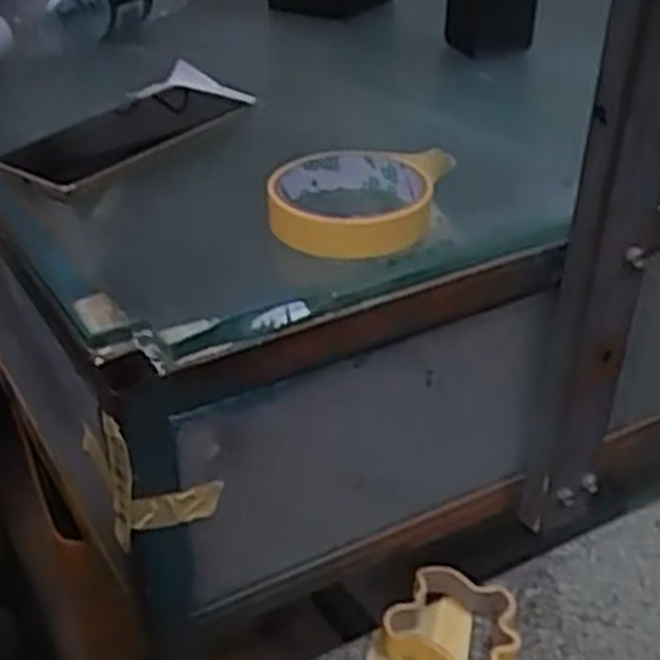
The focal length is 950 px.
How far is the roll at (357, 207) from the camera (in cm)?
50.7
